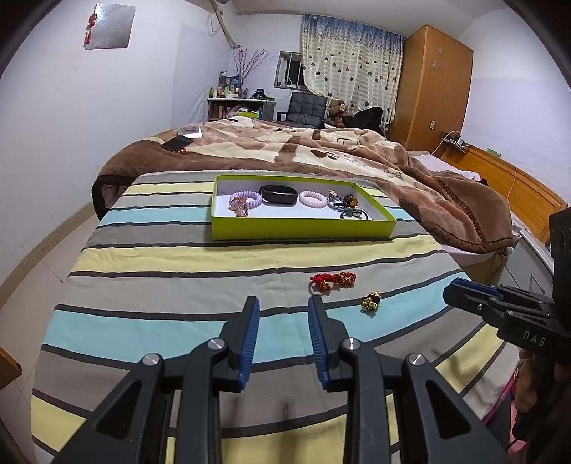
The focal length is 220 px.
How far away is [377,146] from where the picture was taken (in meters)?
1.216

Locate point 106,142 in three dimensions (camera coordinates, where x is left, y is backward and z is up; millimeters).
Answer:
(1218, -1024, 715)

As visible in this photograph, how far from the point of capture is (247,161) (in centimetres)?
69.3

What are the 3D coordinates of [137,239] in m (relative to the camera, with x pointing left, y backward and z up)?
(0.189, -0.242, 0.008)

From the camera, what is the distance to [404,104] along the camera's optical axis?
1.707 meters

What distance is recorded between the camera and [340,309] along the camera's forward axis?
20.7 cm

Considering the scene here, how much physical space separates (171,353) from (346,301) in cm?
17.4

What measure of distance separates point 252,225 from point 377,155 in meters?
1.100

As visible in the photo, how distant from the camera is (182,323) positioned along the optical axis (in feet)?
0.550

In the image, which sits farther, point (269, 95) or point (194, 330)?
point (269, 95)

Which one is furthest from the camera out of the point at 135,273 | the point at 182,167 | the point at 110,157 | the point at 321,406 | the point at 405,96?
the point at 405,96

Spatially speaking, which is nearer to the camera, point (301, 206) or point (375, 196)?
point (301, 206)

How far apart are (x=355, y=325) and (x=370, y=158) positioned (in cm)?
112.6

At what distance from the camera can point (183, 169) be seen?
0.632 metres

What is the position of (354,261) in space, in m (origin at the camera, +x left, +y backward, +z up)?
(-0.093, -0.271, -0.020)

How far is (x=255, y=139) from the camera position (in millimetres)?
999

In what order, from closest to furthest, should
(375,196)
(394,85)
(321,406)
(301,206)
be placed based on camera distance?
(321,406), (301,206), (375,196), (394,85)

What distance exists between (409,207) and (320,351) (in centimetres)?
75.8

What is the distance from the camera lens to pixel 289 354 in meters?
0.161

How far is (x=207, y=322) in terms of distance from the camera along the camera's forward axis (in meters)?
0.175

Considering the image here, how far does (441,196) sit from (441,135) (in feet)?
4.205

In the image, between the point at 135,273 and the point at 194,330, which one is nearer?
the point at 194,330

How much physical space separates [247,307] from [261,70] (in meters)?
3.071
